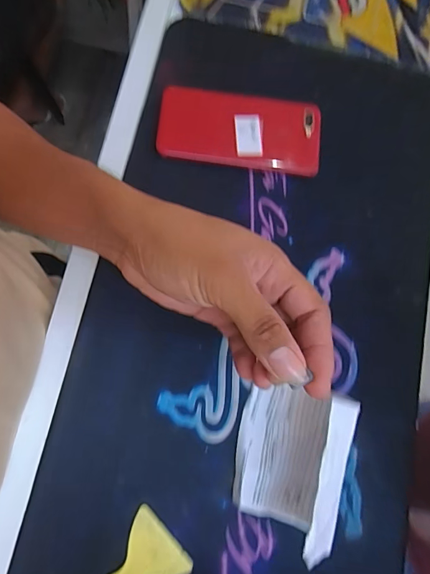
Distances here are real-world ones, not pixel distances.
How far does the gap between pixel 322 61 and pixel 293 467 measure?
382 mm

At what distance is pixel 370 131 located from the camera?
39.3 cm

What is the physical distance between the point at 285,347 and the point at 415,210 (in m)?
0.254

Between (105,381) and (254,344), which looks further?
(105,381)

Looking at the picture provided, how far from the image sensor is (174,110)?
34.8 centimetres

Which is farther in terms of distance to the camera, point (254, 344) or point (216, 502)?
point (216, 502)

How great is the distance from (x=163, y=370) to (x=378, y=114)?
0.325 metres

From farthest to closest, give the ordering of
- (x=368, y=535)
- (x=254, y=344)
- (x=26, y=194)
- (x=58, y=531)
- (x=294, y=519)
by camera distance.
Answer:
(x=368, y=535) → (x=294, y=519) → (x=58, y=531) → (x=26, y=194) → (x=254, y=344)

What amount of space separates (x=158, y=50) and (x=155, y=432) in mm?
366

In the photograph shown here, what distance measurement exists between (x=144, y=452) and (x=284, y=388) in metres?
0.127

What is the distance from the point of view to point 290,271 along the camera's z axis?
0.232m

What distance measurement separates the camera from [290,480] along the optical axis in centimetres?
31.6

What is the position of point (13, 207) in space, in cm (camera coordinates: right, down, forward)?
(-14.8, -5.8, 24.8)

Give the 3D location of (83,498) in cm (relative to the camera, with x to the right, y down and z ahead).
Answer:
(-10.6, 16.6, 28.4)

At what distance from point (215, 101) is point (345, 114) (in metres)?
0.131

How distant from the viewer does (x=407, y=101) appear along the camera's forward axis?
38.8 cm

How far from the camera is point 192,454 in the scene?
0.307 m

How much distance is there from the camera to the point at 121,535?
0.939ft

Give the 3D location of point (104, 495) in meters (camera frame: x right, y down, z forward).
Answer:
(-0.090, 0.164, 0.288)

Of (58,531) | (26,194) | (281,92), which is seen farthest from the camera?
(281,92)

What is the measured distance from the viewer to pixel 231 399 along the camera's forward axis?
32.3cm

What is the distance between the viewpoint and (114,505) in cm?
28.9

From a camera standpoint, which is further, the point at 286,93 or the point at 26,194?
the point at 286,93
